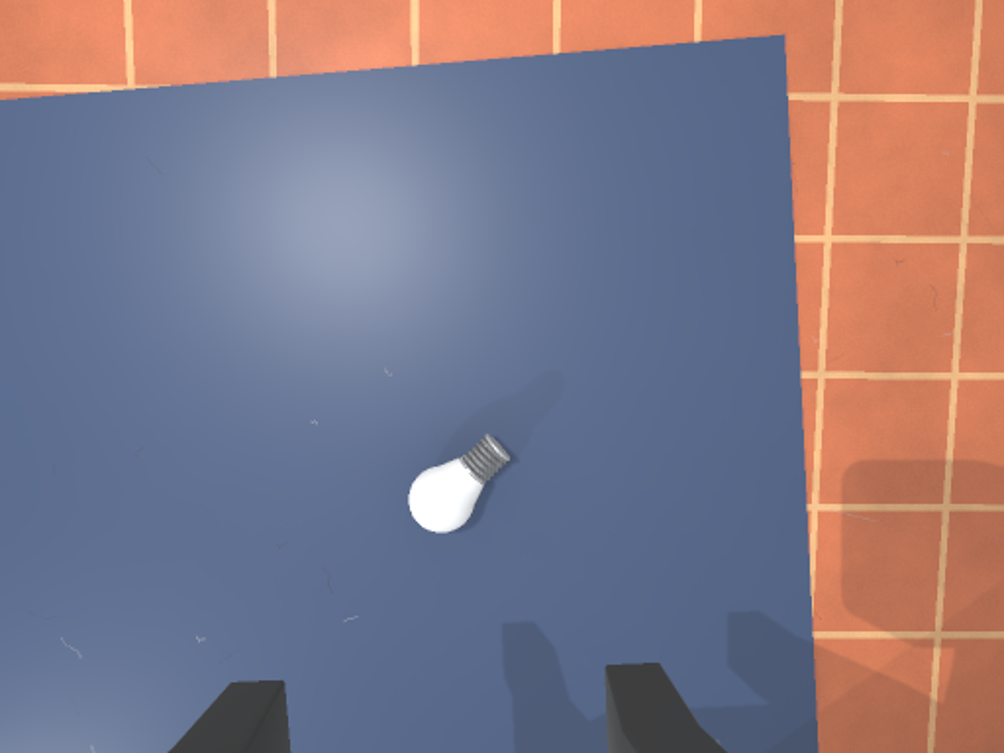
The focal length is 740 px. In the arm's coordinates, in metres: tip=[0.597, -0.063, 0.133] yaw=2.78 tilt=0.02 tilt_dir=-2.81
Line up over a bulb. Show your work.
Bulb: at (455, 487)
Spot straight below the gripper: (470, 497)
Error right in the picture ≈ -0.005 m
Error up in the picture ≈ 0.005 m
Picture right, in the arm's axes = (cos(yaw), sin(yaw)) = (cos(2.78), sin(2.78)) = (-0.935, 0.354)
Picture up, in the arm's axes = (-sin(yaw), cos(yaw)) = (-0.354, -0.935)
Move = error right · picture right + error up · picture up = -0.005 · (-0.935, 0.354) + 0.005 · (-0.354, -0.935) = (0.003, -0.006) m
New position = tip + move = (0.597, -0.063) + (0.003, -0.006) = (0.600, -0.069) m
Distance to move = √(0.003² + (-0.006)²) = 0.007 m
Lined up to begin with (within 0.02 m)? 0.007 < 0.02, so yes
